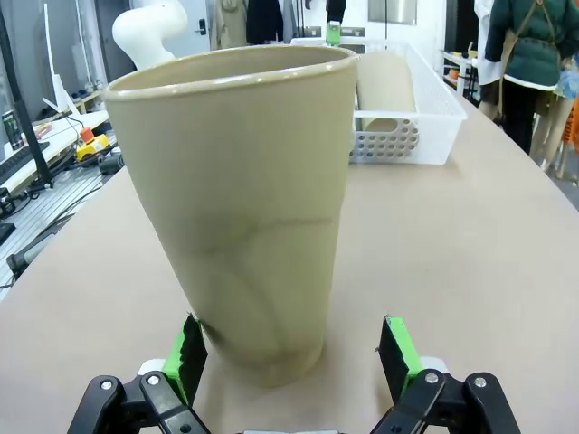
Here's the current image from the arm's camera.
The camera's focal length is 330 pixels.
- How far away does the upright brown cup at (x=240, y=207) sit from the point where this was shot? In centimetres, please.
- About 9.1 centimetres
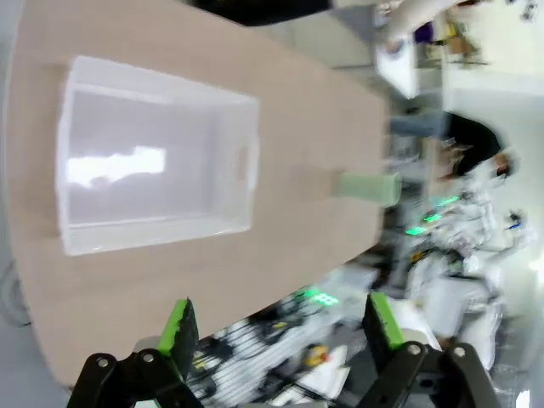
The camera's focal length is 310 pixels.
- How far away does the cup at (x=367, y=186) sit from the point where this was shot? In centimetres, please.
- About 81.2 centimetres
